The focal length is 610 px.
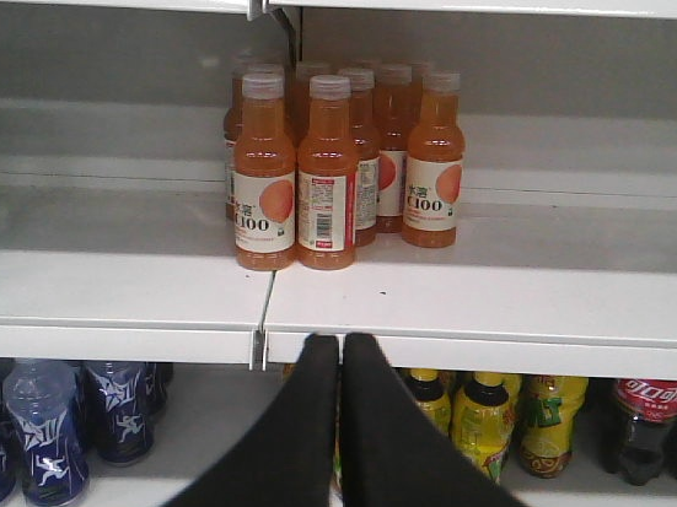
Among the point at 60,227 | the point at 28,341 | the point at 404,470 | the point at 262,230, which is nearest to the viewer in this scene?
the point at 404,470

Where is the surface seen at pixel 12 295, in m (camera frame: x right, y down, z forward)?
(-0.304, 0.039, 0.577)

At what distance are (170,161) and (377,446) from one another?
0.803 m

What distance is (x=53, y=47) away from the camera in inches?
30.41

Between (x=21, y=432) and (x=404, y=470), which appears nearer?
(x=404, y=470)

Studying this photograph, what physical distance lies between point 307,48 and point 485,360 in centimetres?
46.0

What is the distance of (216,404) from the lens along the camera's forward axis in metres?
0.900

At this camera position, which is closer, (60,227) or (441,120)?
(441,120)

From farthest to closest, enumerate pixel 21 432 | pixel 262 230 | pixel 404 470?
pixel 21 432
pixel 262 230
pixel 404 470

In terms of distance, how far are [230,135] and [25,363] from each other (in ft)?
1.090

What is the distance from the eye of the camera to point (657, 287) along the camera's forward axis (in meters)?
0.639

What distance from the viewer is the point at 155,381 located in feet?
2.721

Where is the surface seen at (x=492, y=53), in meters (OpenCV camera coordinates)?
(0.196, -0.257, 0.771)

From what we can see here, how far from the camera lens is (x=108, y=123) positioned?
812mm

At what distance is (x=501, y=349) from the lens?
1.779 feet

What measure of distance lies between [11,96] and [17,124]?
0.123ft

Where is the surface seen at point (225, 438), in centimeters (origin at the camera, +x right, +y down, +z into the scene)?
(-15.3, 25.1, 84.0)

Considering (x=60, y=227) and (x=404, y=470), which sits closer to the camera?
(x=404, y=470)

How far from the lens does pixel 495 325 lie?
559 mm

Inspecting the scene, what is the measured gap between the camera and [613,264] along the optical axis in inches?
26.94

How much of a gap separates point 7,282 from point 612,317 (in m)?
0.579

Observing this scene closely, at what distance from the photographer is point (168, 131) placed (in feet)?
2.679

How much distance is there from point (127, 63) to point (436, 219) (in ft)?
1.462
